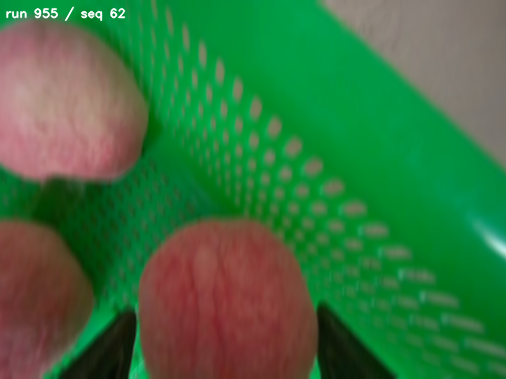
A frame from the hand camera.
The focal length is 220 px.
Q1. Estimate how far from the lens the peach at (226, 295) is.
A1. around 0.068m

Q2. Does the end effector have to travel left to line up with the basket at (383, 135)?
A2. no

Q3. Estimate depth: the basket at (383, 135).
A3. around 0.048m

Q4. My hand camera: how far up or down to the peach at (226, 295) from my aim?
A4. up: 0.031m

